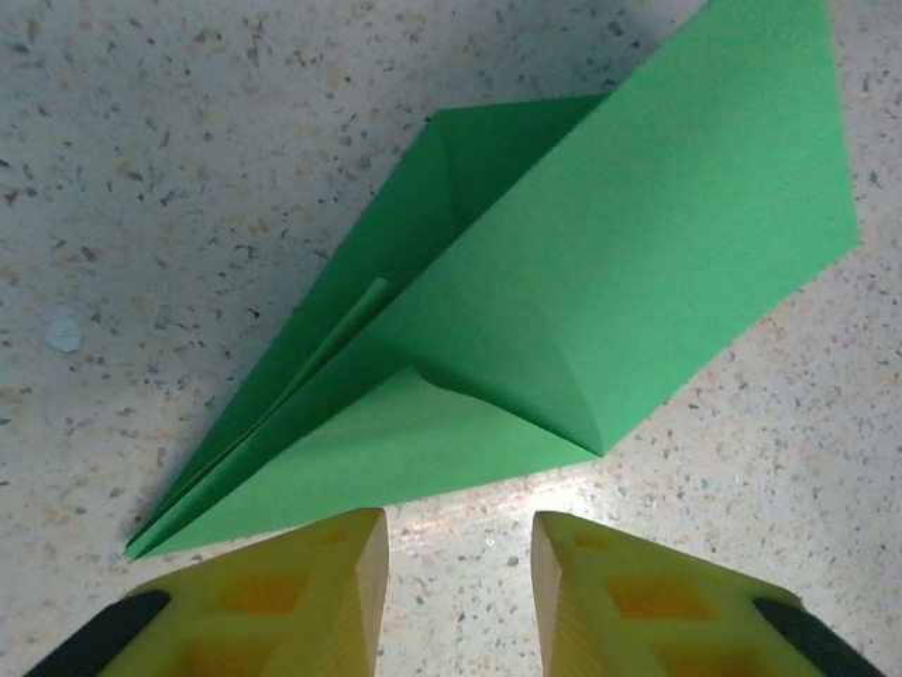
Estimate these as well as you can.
**What is the two-direction offset between the gripper axis and the paper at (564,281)? Round it.**
0.02 m to the right, then 0.03 m up

**How far forward is the paper, measured from the fingertips along where the gripper points? Round it.**
~0.05 m

